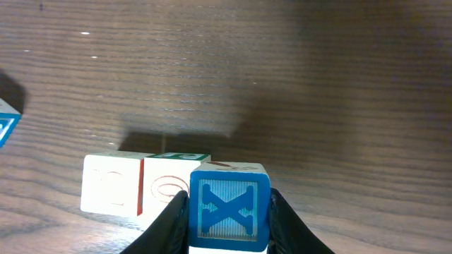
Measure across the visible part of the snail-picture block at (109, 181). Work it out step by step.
Real size ≈ 3.1 cm
Edge pixels: (82, 179), (142, 185)
Apparent size = √((142 − 82)² + (185 − 179)²) = 60 px
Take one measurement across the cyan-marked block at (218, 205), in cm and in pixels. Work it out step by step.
Real size ≈ 2.8 cm
Edge pixels: (189, 205), (267, 207)
Apparent size = √((267 − 189)² + (207 − 205)²) = 78 px
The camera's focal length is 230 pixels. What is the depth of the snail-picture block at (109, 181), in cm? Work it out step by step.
Distance = focal length × real size / apparent size = 230 × 3.1 / 60 = 11.9 cm
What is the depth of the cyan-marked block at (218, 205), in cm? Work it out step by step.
Distance = focal length × real size / apparent size = 230 × 2.8 / 78 = 8.3 cm
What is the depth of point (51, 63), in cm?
15.3
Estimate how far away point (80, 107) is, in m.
0.150
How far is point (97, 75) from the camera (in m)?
0.149
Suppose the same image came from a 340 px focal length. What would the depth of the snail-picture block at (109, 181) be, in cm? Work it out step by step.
Distance = focal length × real size / apparent size = 340 × 3.1 / 60 = 17.6 cm
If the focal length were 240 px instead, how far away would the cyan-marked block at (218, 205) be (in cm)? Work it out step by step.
Distance = focal length × real size / apparent size = 240 × 2.8 / 78 = 8.6 cm
